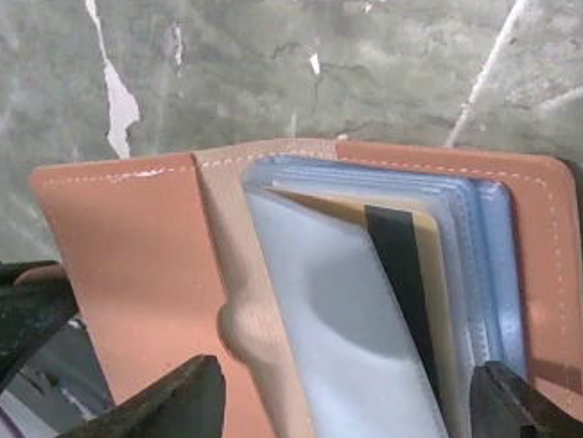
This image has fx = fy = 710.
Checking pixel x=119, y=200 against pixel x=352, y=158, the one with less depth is pixel x=352, y=158.
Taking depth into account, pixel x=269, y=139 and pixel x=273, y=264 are 3.3 centimeters apart.
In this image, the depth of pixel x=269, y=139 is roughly 18.4 centimeters.
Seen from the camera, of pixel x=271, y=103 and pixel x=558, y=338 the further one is pixel x=271, y=103.
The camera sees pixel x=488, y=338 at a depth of 13.9 centimeters.
